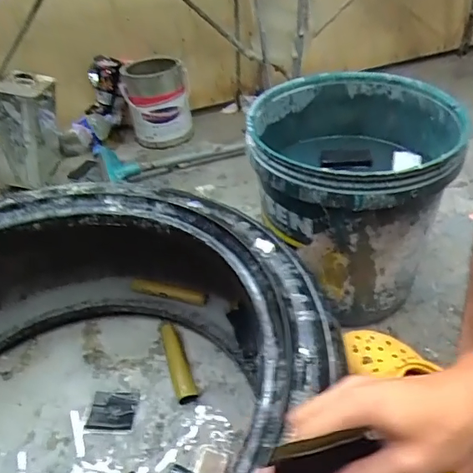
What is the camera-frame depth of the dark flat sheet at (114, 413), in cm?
69.4
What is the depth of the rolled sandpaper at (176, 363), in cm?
74.5
